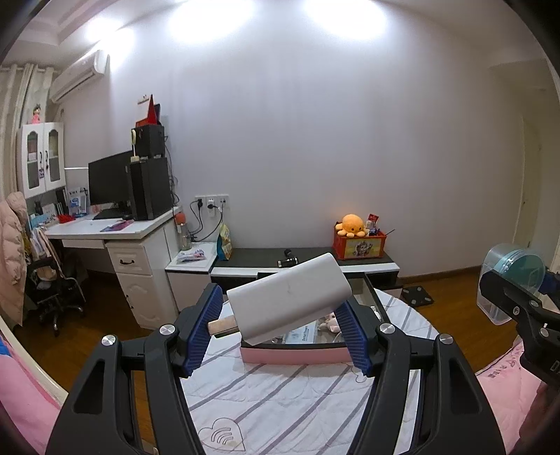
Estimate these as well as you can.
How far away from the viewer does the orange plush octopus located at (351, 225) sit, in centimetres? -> 128.9 centimetres
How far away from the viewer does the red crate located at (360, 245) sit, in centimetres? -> 131.1 centimetres
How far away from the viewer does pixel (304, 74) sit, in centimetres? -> 115.4 centimetres
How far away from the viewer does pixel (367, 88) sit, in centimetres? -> 116.5 centimetres
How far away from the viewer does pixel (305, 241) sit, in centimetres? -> 153.7 centimetres
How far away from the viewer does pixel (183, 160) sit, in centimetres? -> 135.3 centimetres
